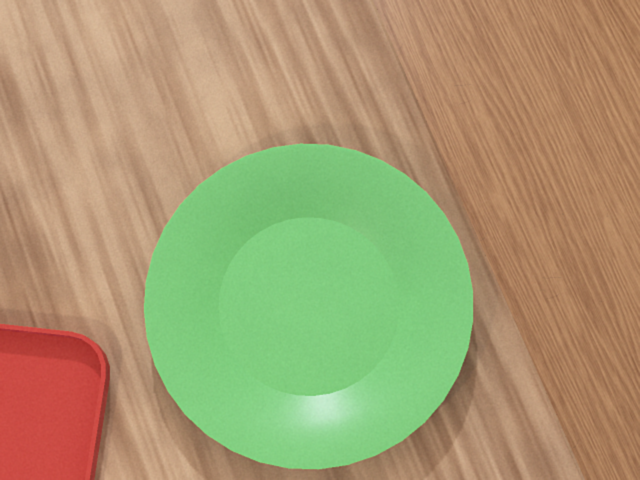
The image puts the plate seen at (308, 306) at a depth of 508 millimeters.
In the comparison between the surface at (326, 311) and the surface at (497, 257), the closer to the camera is the surface at (326, 311).
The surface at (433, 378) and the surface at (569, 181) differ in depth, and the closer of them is the surface at (433, 378).
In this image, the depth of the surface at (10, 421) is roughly 494 millimeters.
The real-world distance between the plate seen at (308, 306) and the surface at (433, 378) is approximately 73 millimeters.
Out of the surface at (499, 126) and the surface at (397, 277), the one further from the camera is the surface at (499, 126).
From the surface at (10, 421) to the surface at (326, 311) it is 166 millimeters.
